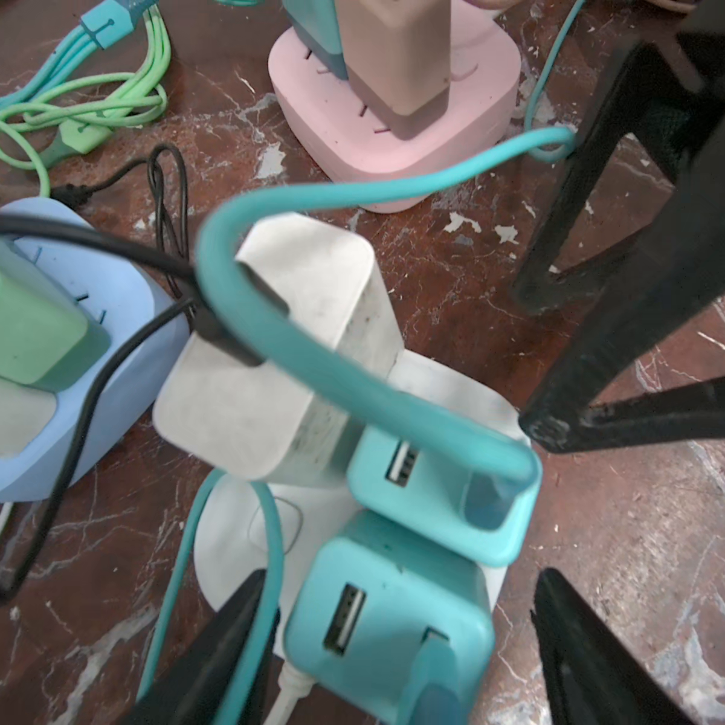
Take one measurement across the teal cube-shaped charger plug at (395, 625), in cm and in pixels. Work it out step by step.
Real size ~ 3.9 cm
Endpoints: (305, 580), (484, 670)
Size in pixels = sqrt((484 - 305)**2 + (670 - 580)**2) = 200 px
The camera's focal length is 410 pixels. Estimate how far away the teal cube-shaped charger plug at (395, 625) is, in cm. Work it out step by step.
Distance = focal length * real size / size in pixels = 410 * 3.9 / 200 = 8.0 cm
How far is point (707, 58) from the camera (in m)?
0.089
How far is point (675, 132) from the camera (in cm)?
11.9
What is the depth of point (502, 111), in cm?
18.5
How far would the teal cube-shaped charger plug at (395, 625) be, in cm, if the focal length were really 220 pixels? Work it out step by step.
Distance = focal length * real size / size in pixels = 220 * 3.9 / 200 = 4.3 cm
